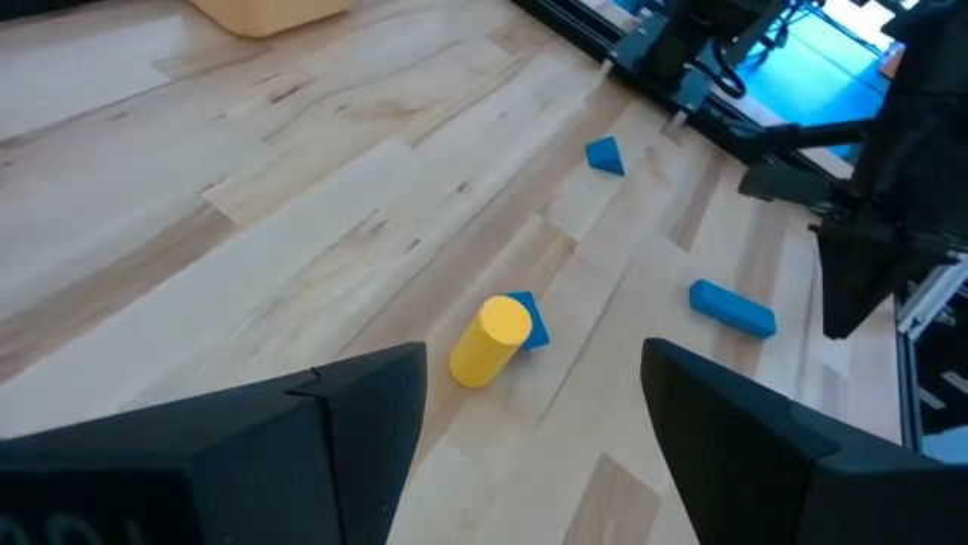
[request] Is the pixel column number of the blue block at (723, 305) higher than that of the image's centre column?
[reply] Yes
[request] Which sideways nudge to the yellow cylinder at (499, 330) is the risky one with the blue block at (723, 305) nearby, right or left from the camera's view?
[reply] Right
